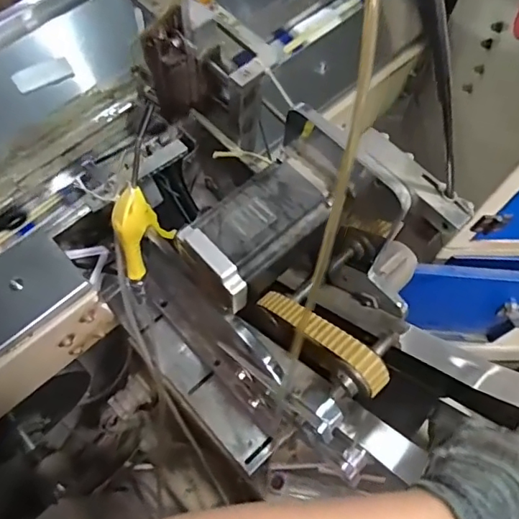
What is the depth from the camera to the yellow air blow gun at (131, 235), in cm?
59.7
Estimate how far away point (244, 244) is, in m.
0.482
